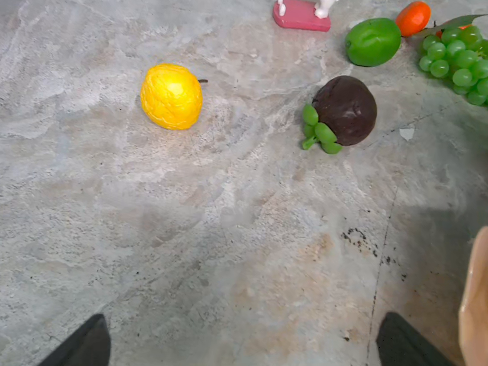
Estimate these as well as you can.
If the yellow fruit located at (171,92) and the small orange located at (412,20) were lined up directly in front of the lens without changing how far each is from it, which would be at least partly hidden, the small orange located at (412,20) or the yellow fruit located at (171,92)? Answer: The small orange.
If the round dark-brown fruit located at (343,102) is dragged toward the yellow fruit located at (171,92), which side of the round dark-brown fruit located at (343,102) leads, left or right? Answer: Left.
If you index the photo as a matrix with rows counted from the top, does the small orange located at (412,20) sit in an earlier row than the round dark-brown fruit located at (343,102)? Answer: Yes.
For someone opposite the camera, to bring the yellow fruit located at (171,92) closer to the small orange located at (412,20), should I say move it to your right or left? Answer: Left.
For the round dark-brown fruit located at (343,102) to be kept by the crop, which half of the frame should be trimmed off, left or right? Answer: Left.
Using a heat-style depth colormap where near is light and far is dark, would the small orange located at (412,20) or the round dark-brown fruit located at (343,102) be the darker patch? Answer the round dark-brown fruit located at (343,102) or the small orange located at (412,20). Answer: The small orange.
